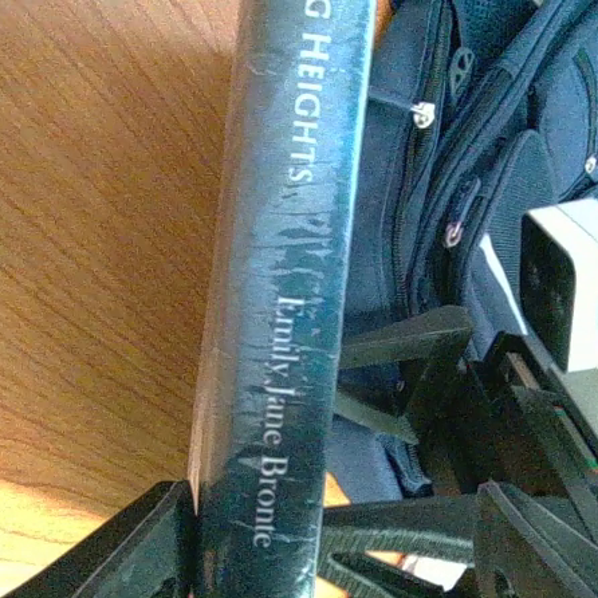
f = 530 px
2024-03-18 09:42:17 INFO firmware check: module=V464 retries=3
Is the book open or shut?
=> Shut
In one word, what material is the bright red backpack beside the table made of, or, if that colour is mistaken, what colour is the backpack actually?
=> Blue
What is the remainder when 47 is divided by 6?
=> The remainder when 47 is divided by 6 is 5.
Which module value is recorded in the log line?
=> V464
how much distance between gripper fingers and the blue-covered novel at x=264, y=337
I need it in inches.
=> 1.7 inches
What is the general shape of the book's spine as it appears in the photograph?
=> A long rectangle
